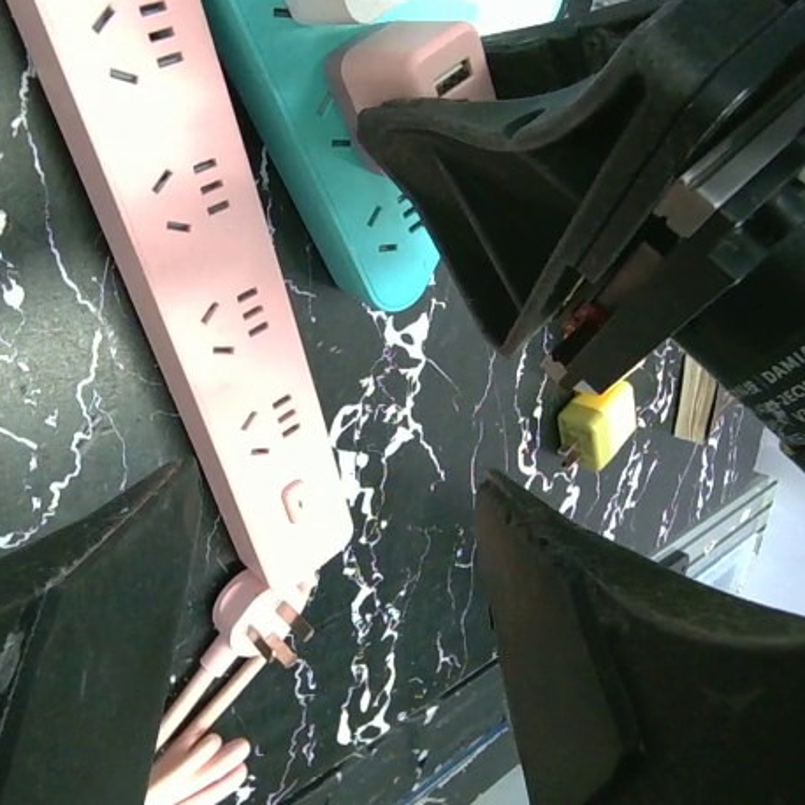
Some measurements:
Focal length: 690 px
Distance, please: fingertips to the yellow plug at [598, 422]. I estimate 29.3 centimeters.
Which direction, left or right, aligns the end effector with the socket at [118, 41]? From what I can see, left.
